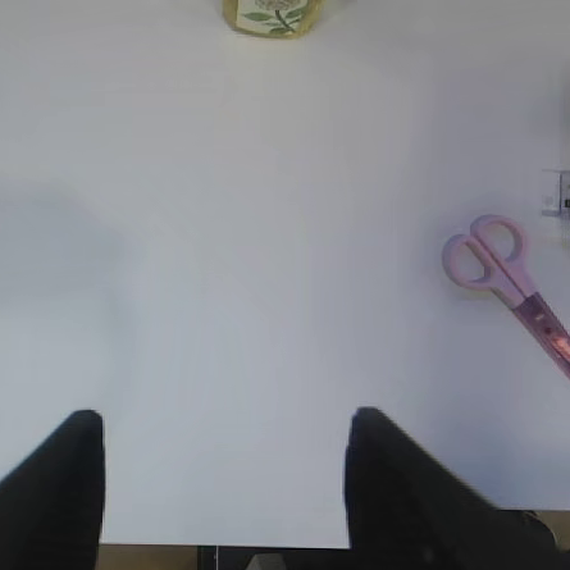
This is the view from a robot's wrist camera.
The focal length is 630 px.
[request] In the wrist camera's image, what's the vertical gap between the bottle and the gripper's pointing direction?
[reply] Up 0.09m
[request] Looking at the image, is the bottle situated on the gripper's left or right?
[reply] Right
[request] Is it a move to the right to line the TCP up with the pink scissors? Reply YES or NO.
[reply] YES
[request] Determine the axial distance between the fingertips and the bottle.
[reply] Approx. 0.31m
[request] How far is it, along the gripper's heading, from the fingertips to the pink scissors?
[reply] Approx. 0.27m
